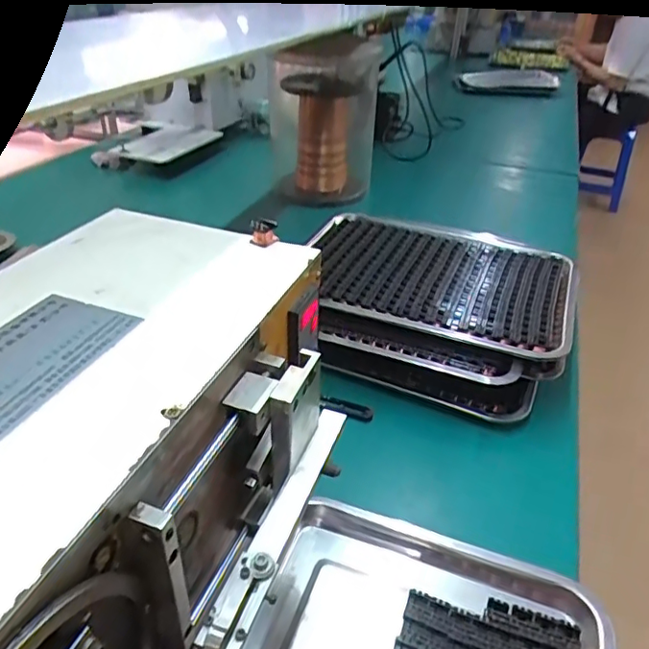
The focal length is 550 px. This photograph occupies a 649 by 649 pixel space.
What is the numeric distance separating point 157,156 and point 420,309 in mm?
853

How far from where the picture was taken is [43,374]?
12.85 inches

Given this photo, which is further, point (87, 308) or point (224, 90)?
point (224, 90)

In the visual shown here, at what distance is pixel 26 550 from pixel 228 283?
23.7cm

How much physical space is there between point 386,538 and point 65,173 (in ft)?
3.946

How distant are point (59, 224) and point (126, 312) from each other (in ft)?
3.666

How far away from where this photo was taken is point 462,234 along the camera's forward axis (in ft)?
2.863

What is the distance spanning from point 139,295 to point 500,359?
42.0 cm

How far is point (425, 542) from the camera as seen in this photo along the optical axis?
500 mm

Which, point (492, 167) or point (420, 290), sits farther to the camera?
point (492, 167)

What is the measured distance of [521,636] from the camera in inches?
16.92

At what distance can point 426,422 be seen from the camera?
2.129 ft

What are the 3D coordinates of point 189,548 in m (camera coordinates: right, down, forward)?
(-0.087, 0.145, 0.356)

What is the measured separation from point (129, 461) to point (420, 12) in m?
1.554

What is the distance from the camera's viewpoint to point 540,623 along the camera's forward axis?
1.434ft

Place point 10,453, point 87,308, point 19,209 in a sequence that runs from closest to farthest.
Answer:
1. point 10,453
2. point 87,308
3. point 19,209

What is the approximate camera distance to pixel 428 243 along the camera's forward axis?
86.3 centimetres

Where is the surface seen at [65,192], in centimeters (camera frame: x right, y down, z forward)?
(-62.8, -32.1, 133.2)

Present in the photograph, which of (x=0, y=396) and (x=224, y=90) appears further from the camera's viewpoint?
(x=224, y=90)

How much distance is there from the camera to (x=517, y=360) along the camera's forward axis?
636 mm

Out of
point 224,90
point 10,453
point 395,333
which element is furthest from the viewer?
point 224,90

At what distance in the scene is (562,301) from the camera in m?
0.733

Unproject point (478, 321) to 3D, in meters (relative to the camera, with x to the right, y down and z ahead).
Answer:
(0.190, -0.004, 0.678)
